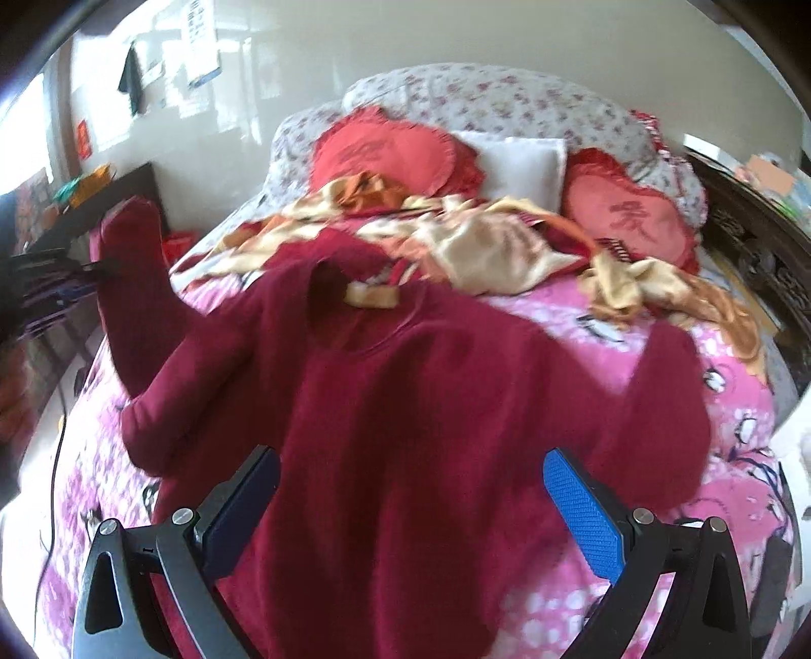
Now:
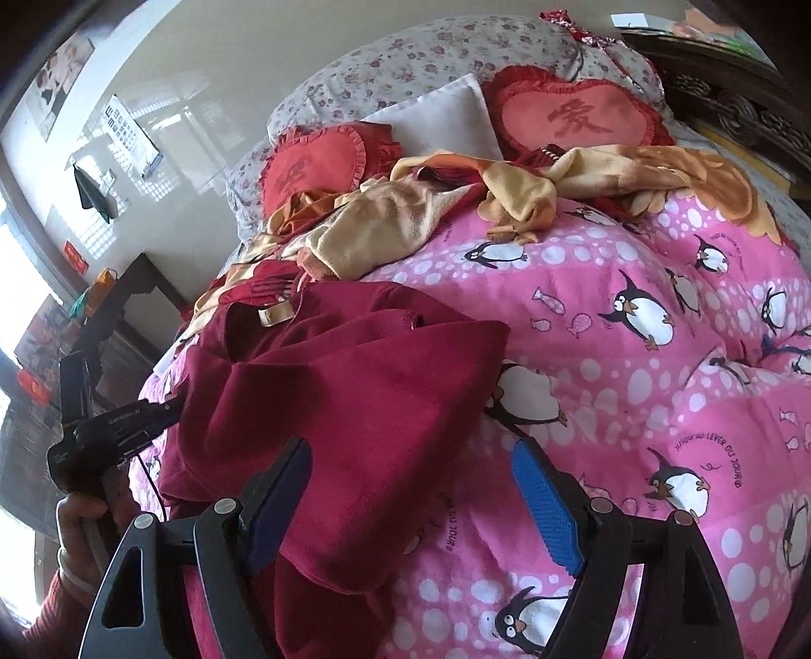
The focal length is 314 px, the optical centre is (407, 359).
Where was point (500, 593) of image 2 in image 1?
[586, 600]
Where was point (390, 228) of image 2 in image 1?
[502, 261]
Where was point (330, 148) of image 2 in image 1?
[418, 145]
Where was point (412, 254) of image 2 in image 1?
[518, 295]
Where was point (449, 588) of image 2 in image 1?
[549, 599]
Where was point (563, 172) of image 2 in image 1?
[636, 274]
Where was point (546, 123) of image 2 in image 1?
[606, 211]
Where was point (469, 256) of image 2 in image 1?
[578, 322]
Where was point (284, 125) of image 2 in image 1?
[367, 99]
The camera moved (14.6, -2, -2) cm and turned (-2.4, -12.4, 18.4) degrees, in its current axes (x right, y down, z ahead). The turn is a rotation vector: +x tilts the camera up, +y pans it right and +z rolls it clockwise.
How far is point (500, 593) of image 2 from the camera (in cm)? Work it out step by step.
In image 1: (586, 600)
Lens distortion: too large to triangulate
Estimated depth ≈ 13.2 cm
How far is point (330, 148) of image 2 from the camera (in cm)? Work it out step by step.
In image 1: (418, 145)
Lens distortion: too large to triangulate
Estimated depth ≈ 51.0 cm
